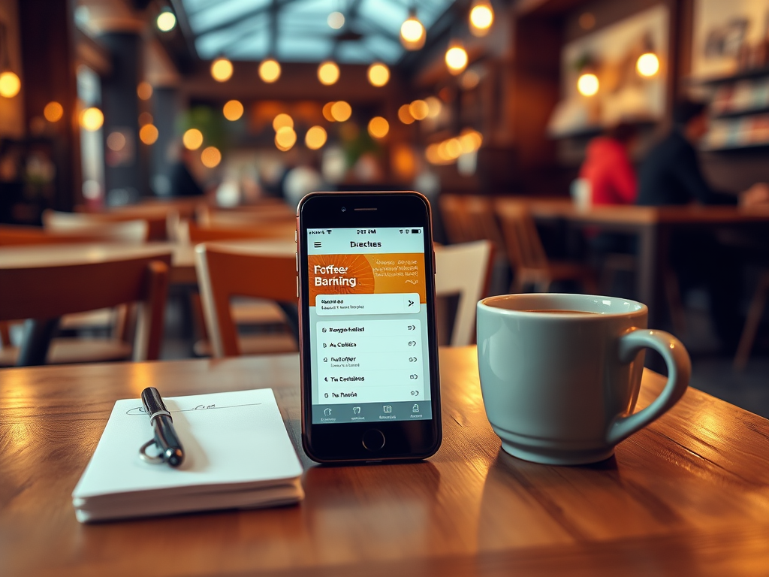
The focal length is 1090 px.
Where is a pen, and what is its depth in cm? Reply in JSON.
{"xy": [161, 431], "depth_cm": 54.1}
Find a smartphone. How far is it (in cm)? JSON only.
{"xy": [366, 327], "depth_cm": 59.1}
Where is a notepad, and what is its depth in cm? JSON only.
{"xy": [211, 462], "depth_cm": 52.4}
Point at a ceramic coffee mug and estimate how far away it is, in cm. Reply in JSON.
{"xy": [570, 374], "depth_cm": 53.6}
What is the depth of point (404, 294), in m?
0.594
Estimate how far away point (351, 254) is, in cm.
59.5
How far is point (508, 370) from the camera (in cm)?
55.0
